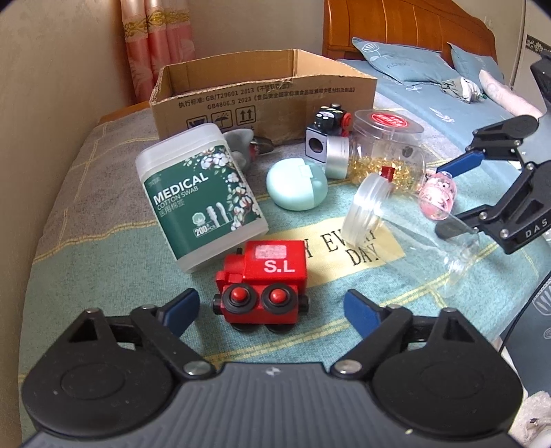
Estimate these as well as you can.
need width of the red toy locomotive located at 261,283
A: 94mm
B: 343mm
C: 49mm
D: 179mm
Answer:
C
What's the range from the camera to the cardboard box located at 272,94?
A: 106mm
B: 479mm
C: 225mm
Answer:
C
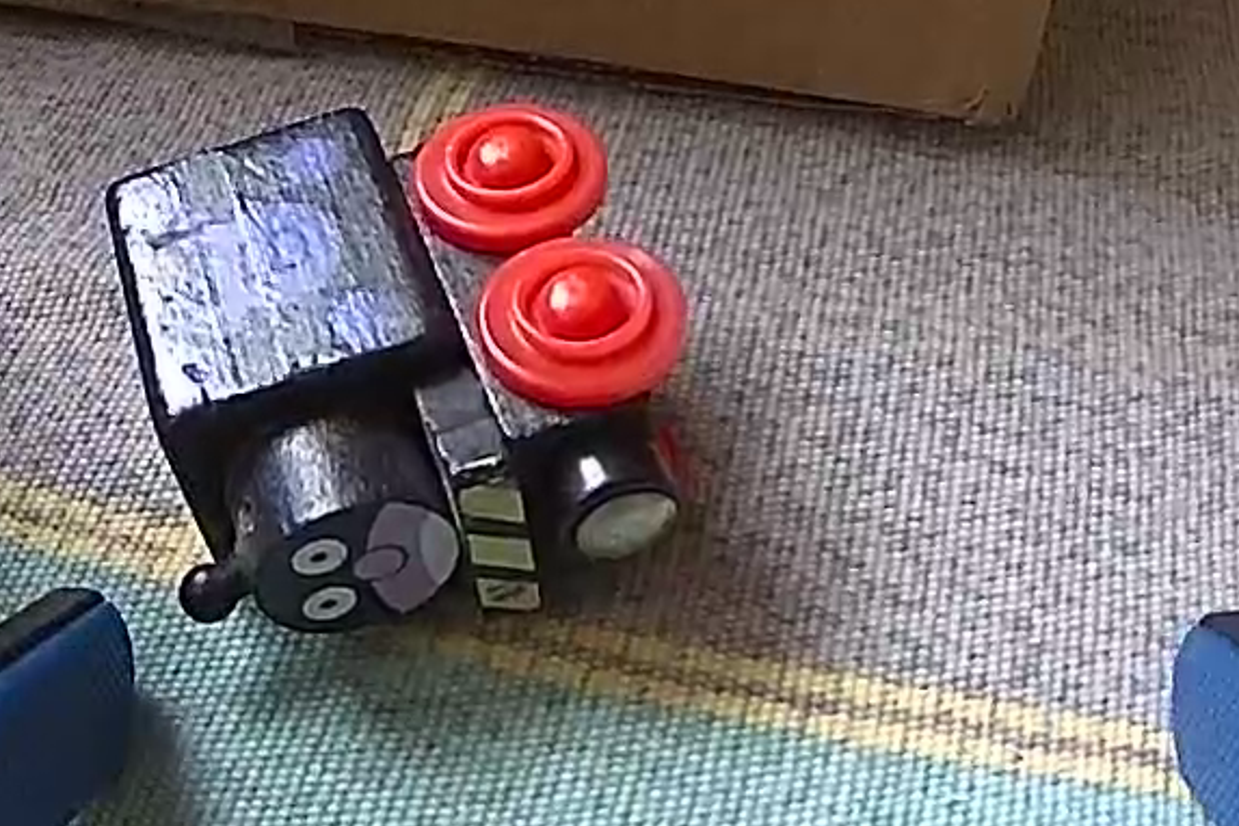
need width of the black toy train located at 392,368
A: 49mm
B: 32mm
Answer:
A
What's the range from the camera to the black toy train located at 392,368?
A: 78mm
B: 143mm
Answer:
B
